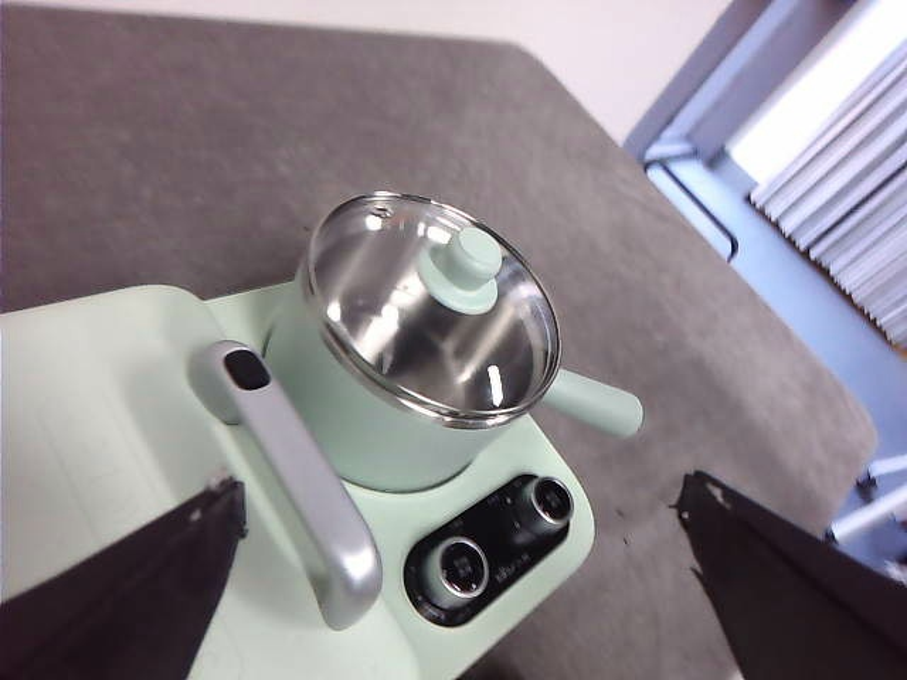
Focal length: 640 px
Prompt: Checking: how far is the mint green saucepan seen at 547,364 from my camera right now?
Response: 364 millimeters

